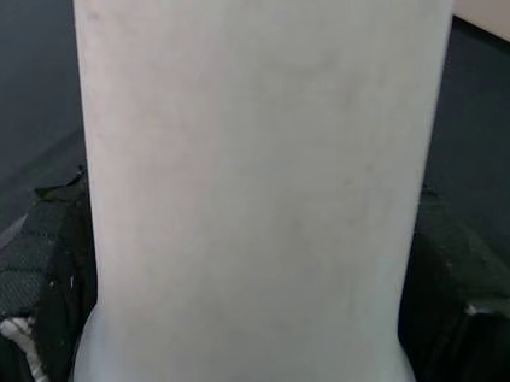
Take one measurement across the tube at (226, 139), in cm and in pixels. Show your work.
Real size ≈ 4.1 cm
Endpoints: (86, 139), (428, 139)
Size in the image = 428 − 86 = 342 px
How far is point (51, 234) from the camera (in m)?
0.070
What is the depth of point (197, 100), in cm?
5.2
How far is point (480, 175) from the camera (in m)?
0.169
